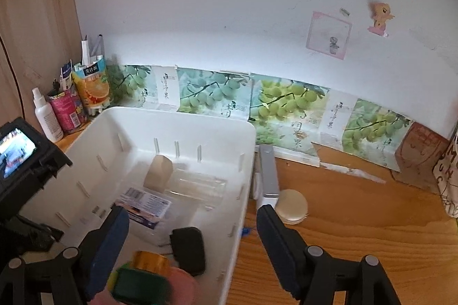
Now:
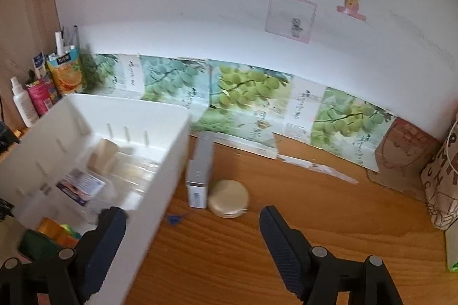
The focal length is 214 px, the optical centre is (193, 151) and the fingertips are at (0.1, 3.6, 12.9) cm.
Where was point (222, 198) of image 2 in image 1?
[285, 207]
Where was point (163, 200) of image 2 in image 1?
[241, 215]
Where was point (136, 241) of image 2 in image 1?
[221, 258]
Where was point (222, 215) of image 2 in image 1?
[289, 222]
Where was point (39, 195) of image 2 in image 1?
[94, 220]
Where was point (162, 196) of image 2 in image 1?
[240, 210]
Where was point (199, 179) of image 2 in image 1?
[273, 190]
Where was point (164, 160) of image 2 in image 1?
[240, 175]
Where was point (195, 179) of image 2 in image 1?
[270, 191]
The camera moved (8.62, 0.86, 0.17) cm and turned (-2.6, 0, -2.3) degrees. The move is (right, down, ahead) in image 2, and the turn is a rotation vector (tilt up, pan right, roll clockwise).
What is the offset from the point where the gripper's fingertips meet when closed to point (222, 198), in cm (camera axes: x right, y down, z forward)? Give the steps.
In image 1: (285, 207)
Lens distortion: too large to triangulate
Estimated depth: about 26.2 cm
Right of the camera: about 3.6 cm
Down from the camera: about 5.9 cm
Offset = (right, down, depth) - fingertips = (3.6, 5.9, 26.2) - (0.1, 3.6, 12.9) = (3.5, 2.3, 13.3) cm
Between the fingers? no
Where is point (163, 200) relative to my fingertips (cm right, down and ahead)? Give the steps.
In image 1: (241, 215)
Lens distortion: small
Corrected for the turn = (241, 215) rotated by (2.6, 0, 2.3) degrees = (238, 206)
Shift in x = 238 - 163 = 75 px
Pixels from centre = 238 - 193 = 45 px
Depth = (focal length * move right - pixels from centre * move ahead) / shift = (214 * 8.62 - 45 * 0.17) / 75 = (1844.68 - 7.65) / 75 = 1837.03 / 75 = 24.5 cm
Right of the camera: about -3.5 cm
Down from the camera: about 5.8 cm
Offset = (right, down, depth) - fingertips = (-3.5, 5.8, 24.5) - (0.1, 3.6, 12.9) = (-3.6, 2.2, 11.6) cm
Between the fingers? no
